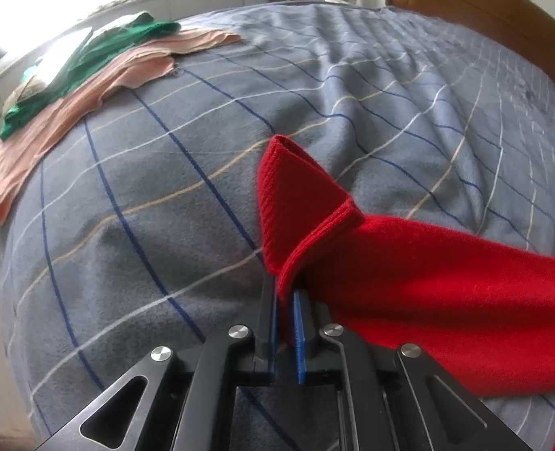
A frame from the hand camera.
**Would the pink garment seen at (81, 113) be farther from the viewpoint than the grey checked bed seen at (170, 202)?
(a) No
(b) Yes**
(b)

**Find the depth of the red sweater seen at (446, 287).
(a) 13 millimeters
(b) 26 millimeters
(c) 50 millimeters
(d) 98 millimeters**
(d)

**Is the spot at (303, 143) nearer the camera than the spot at (442, 67), or is it the reverse?
(a) the spot at (442, 67)
(b) the spot at (303, 143)**
(b)

**Does the spot at (253, 86) appear closer to the camera than the spot at (200, 36) in this picture?
(a) Yes
(b) No**
(a)

**Can you tell me which is farther away, the spot at (482, 302) or the spot at (441, 149)?
(a) the spot at (482, 302)
(b) the spot at (441, 149)**
(b)

**What's the camera depth reading for the spot at (235, 55)?
(a) 235 millimeters
(b) 108 millimeters**
(a)

